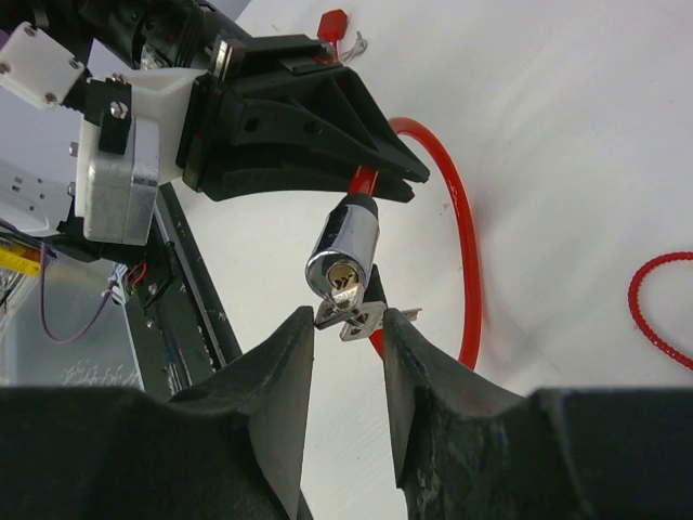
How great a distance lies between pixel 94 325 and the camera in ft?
2.195

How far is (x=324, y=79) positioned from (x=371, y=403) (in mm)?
257

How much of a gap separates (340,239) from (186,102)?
0.306 ft

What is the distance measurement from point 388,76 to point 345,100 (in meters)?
0.261

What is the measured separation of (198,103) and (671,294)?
296 millimetres

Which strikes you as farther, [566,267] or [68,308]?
[68,308]

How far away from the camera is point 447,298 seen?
350mm

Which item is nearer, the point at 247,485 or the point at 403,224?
the point at 247,485

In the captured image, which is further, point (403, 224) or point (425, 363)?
point (403, 224)

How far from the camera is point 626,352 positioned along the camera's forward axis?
0.885 feet

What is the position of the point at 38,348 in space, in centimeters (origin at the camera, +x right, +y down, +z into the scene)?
(-56.9, 15.2, 76.5)

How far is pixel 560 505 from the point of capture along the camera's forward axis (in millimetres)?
31

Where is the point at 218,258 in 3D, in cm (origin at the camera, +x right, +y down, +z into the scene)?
(-17.0, -0.8, 54.4)

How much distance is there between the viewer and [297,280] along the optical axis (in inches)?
17.82

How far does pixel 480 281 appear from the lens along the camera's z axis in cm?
33.9

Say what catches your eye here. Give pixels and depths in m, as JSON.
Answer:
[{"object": "key", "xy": [353, 312], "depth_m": 0.154}, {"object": "chrome lock cylinder", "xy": [344, 244], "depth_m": 0.162}]

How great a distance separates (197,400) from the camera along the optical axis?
0.228 ft

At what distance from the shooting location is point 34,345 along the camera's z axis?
30.71 inches
